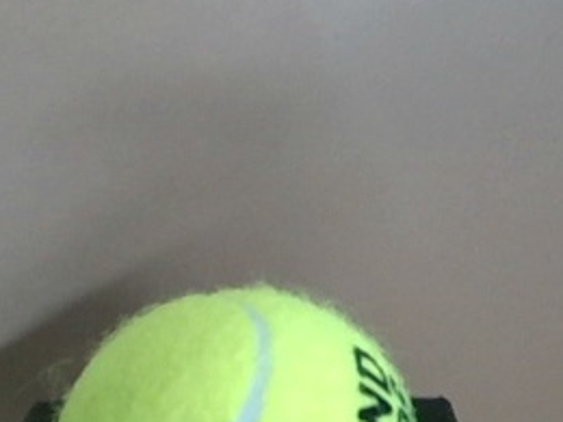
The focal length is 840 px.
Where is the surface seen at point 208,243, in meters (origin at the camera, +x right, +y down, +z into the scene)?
(-0.044, 0.019, 0.514)

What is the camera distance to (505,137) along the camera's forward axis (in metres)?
0.504

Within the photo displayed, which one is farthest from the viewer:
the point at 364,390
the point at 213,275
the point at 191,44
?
the point at 213,275

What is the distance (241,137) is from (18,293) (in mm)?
166

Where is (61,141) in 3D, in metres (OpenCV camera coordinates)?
(-0.130, -0.042, 0.496)

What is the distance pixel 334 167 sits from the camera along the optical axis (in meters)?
0.505

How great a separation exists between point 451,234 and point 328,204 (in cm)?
7.9

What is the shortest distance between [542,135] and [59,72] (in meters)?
0.291

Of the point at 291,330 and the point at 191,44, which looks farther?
the point at 191,44

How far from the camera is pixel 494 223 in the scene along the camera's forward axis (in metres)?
0.516

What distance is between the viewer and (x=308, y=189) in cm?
50.8

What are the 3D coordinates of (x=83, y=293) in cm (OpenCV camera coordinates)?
(-12.0, 4.9, 51.9)

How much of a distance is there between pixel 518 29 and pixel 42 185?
11.75 inches

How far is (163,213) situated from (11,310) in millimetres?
111

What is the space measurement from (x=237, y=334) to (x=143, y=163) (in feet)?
1.238

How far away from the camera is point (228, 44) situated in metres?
0.486

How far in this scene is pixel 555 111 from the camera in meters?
0.500

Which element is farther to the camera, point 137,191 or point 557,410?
point 557,410

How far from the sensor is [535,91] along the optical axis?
497 millimetres

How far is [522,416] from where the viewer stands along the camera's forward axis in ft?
1.791

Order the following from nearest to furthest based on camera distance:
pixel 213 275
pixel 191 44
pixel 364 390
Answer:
pixel 364 390
pixel 191 44
pixel 213 275

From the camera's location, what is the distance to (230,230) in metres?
0.512
